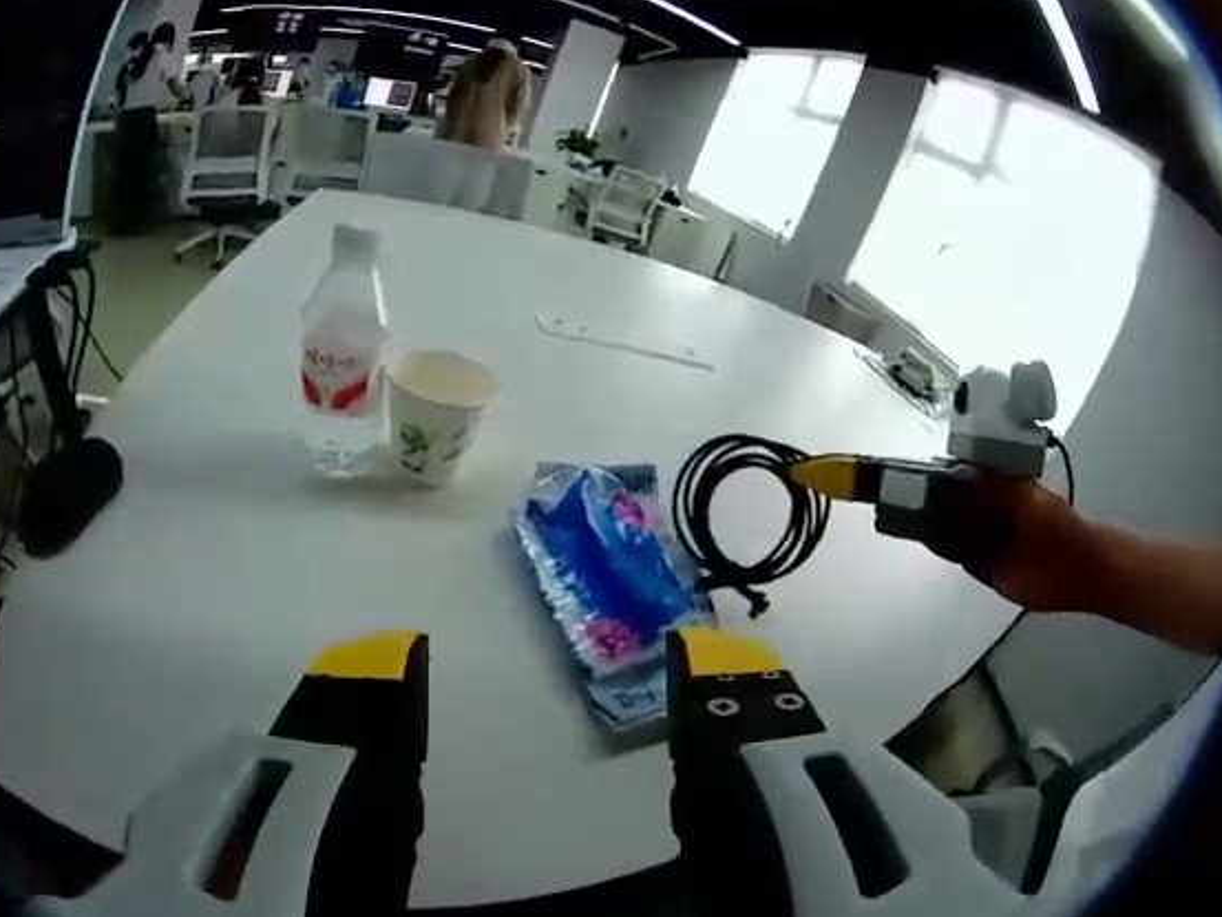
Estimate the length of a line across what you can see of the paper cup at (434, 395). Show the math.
Physical span ≈ 9.0 cm
Edge pixels: (400, 467), (455, 352)
Span in pixels = √((455 − 400)² + (467 − 352)²) = 127 px
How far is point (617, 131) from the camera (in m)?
5.590
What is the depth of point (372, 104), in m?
2.561
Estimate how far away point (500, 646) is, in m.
0.249
